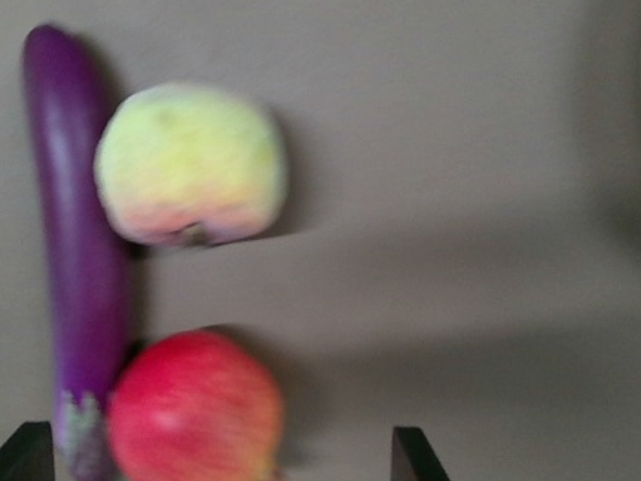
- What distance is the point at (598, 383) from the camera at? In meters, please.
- Estimated at 0.290 meters.
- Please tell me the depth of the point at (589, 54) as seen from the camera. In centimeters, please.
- 27.0 centimeters or so.
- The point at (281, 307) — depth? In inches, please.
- 11.6 inches.
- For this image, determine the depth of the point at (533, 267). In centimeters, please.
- It's about 28.5 centimeters away.
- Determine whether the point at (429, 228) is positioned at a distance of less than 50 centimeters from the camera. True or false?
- True
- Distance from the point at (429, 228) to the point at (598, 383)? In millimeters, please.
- That's roughly 110 millimeters.
